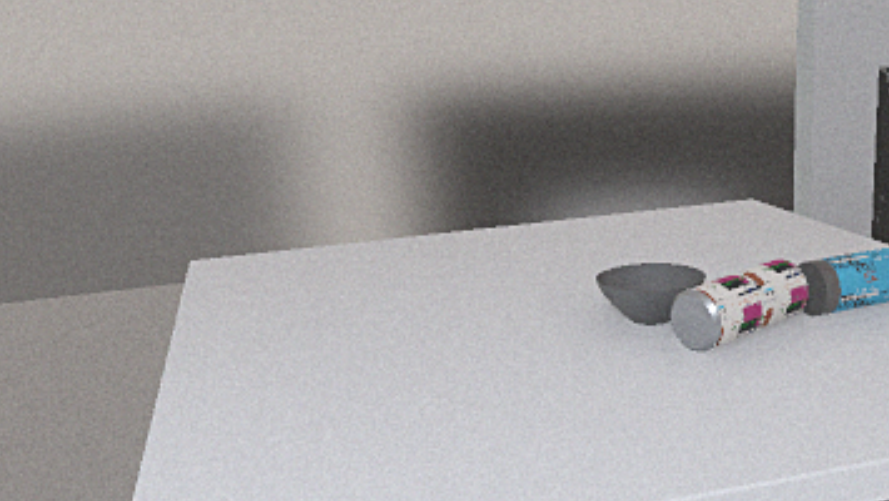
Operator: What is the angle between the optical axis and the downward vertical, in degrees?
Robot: 77
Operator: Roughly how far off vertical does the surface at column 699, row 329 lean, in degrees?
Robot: 1
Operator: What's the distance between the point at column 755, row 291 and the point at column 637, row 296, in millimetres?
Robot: 101
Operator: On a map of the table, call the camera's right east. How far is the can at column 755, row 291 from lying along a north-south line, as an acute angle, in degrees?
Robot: 54
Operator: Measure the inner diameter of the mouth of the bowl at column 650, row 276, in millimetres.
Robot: 97
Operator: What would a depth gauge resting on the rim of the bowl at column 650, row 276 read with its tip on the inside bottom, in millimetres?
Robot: 34
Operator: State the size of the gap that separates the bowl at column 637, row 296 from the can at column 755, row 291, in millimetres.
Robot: 14
